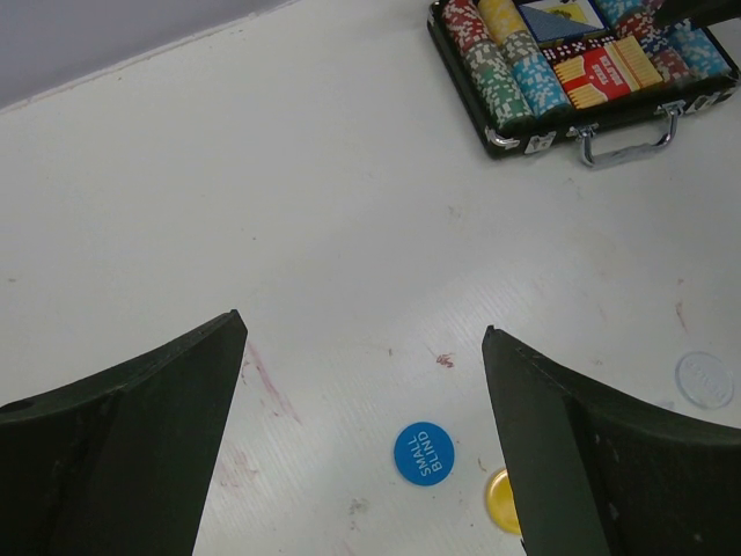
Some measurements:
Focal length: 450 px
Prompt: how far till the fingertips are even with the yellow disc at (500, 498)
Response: Around 1.9 centimetres.

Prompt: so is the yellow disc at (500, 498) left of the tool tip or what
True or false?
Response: False.

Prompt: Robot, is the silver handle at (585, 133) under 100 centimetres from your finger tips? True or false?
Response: True.

